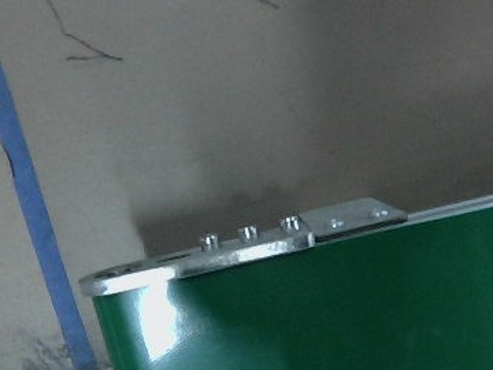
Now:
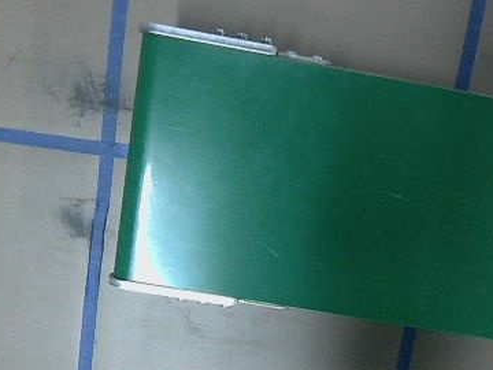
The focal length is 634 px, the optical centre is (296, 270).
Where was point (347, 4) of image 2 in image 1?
[366, 89]
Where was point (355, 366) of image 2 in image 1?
out of view
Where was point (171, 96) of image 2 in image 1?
out of view
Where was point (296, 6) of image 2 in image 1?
[294, 123]
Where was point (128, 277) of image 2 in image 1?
out of view
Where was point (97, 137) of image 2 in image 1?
out of view
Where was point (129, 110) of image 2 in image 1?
[115, 366]
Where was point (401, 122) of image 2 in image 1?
out of view
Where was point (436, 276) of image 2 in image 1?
out of view
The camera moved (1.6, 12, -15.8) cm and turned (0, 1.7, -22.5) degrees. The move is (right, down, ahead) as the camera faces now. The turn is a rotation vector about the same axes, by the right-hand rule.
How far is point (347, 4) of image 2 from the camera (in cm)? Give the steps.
In image 1: (366, 89)
Lens distortion: small
With the camera's turn undone = (366, 89) rotated by (0, -1.7, 22.5) degrees = (411, 127)
Shift in y = 127 - 4 = 123 px
Pixels from centre = 127 - 270 = -143 px
Depth = (focal length * move down - pixels from centre * move ahead) / shift = (634 * 12 - (-143) * (-15.8)) / 123 = (7608 - 2259.4) / 123 = 5348.6 / 123 = 43.5 cm
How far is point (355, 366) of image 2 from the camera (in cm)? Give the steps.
In image 1: out of view, so can't triangulate
Depth ≈ 49.0 cm
